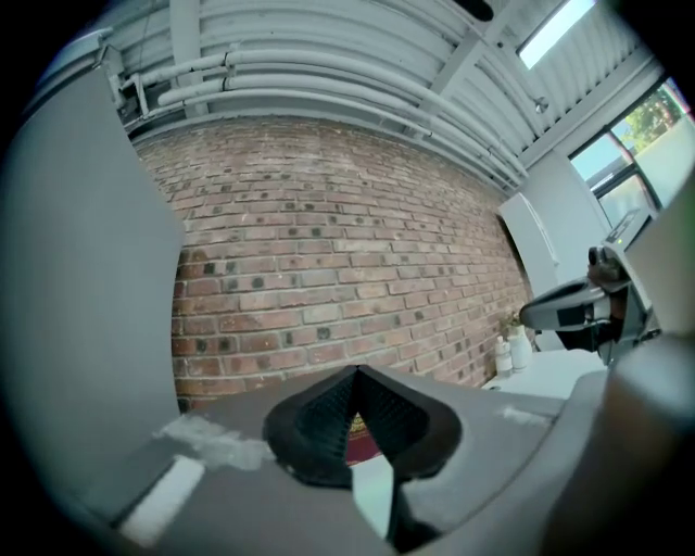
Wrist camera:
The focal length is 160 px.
Which is the closer of the two, the surface at (x=270, y=345) or the surface at (x=455, y=216)?
surface at (x=270, y=345)

camera distance: the surface at (x=277, y=247) less than the surface at (x=292, y=348)?
No

Work out how far the surface at (x=253, y=386) is from the camera's viewpoint. Answer in inches. A rough figure will do.
14

